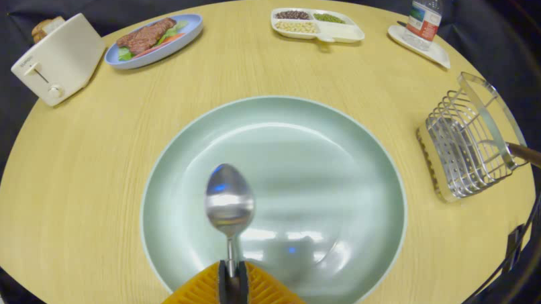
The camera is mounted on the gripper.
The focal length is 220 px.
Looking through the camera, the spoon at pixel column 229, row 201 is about 0.150 m away.
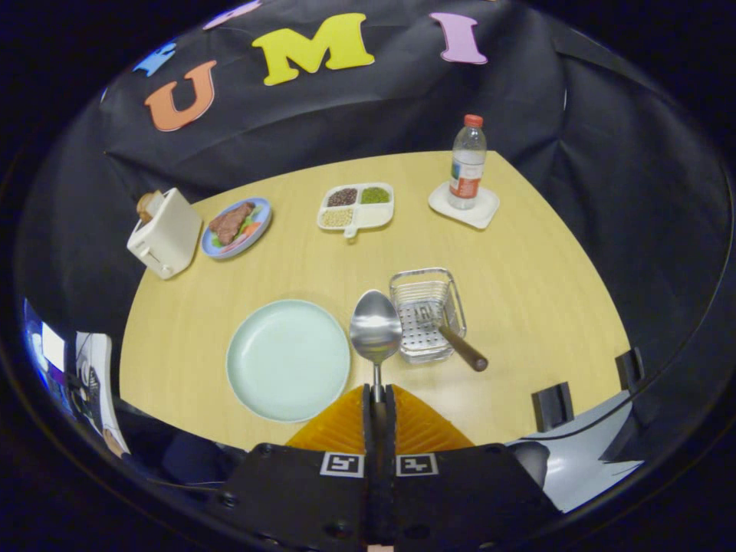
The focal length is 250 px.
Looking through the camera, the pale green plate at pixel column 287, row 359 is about 0.322 m away.
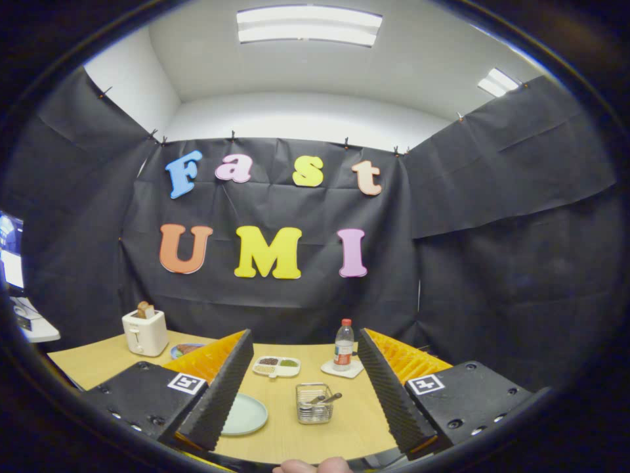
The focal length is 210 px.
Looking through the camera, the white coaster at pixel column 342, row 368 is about 0.554 m away.
